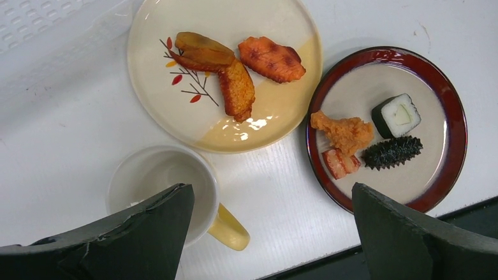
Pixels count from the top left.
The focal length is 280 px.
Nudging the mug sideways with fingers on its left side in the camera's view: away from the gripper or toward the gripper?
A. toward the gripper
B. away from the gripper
A.
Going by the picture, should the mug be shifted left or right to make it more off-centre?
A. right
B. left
B.
